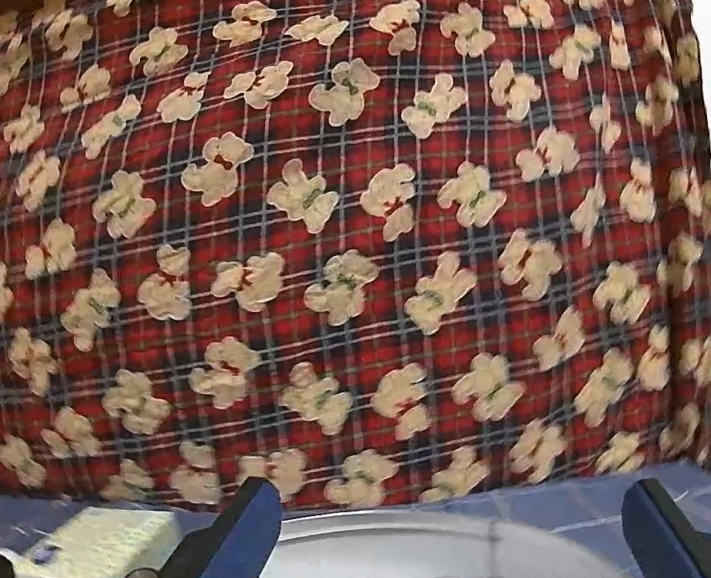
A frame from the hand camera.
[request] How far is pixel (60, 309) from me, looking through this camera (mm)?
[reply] 461 millimetres
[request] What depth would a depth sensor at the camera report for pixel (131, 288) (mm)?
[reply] 469 millimetres
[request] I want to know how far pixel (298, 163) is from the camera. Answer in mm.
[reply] 490 millimetres
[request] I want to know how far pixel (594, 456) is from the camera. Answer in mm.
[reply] 493 millimetres
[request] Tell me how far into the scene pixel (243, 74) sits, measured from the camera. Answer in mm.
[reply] 490 millimetres
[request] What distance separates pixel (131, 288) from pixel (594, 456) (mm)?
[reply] 565 millimetres
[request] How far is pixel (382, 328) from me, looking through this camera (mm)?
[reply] 500 millimetres
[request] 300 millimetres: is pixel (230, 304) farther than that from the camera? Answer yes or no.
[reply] yes
